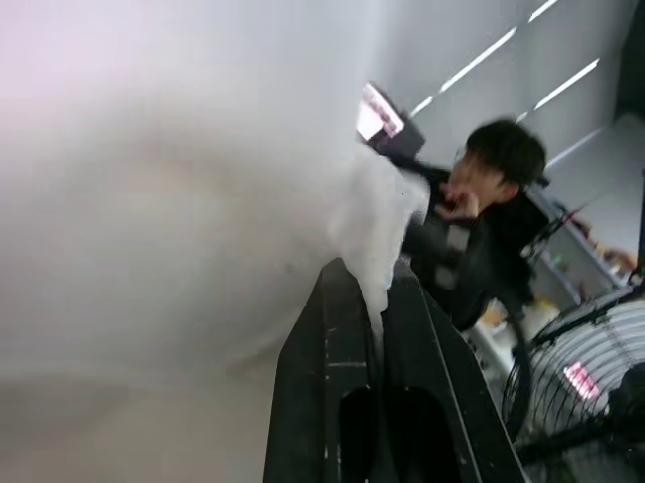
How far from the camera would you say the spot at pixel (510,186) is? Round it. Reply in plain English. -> The spot at pixel (510,186) is at a depth of 91 centimetres.
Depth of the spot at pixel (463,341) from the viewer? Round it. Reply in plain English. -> The spot at pixel (463,341) sits 7 centimetres from the camera.
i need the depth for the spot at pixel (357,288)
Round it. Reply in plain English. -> The distance from the camera to the spot at pixel (357,288) is 7 centimetres.
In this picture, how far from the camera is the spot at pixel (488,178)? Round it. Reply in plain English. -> The range from the camera to the spot at pixel (488,178) is 91 centimetres.
